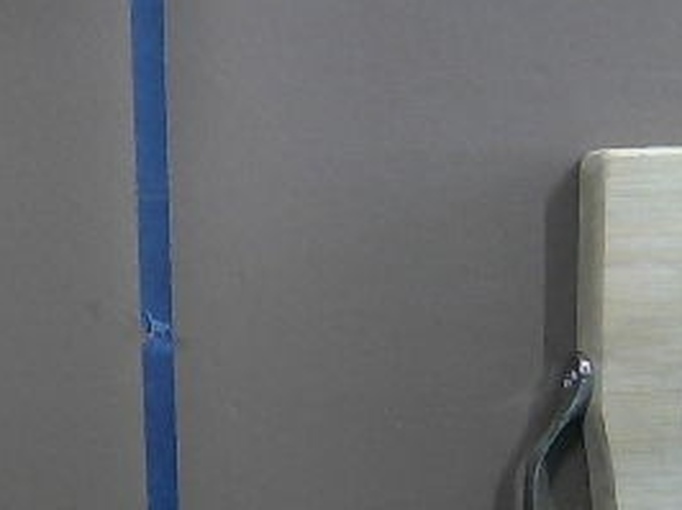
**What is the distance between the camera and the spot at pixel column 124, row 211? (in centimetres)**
36.2 centimetres

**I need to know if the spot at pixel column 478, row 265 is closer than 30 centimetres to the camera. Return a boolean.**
false

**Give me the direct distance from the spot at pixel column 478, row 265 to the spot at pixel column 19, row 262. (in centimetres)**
14.2 centimetres

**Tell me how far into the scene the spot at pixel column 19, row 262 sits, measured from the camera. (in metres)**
0.356 metres

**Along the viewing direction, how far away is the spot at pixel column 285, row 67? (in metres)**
0.372 metres

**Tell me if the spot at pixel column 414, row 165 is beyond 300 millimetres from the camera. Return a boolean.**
true

